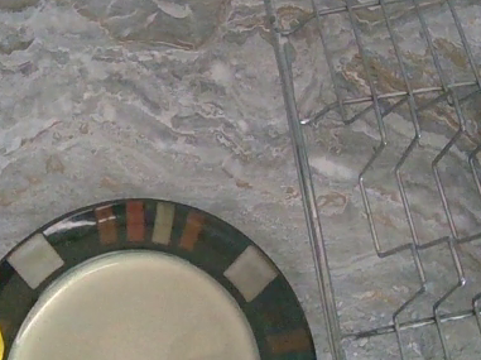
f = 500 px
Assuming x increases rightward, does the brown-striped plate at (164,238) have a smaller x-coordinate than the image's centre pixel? Yes
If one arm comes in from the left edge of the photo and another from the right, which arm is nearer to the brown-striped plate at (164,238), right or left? Left
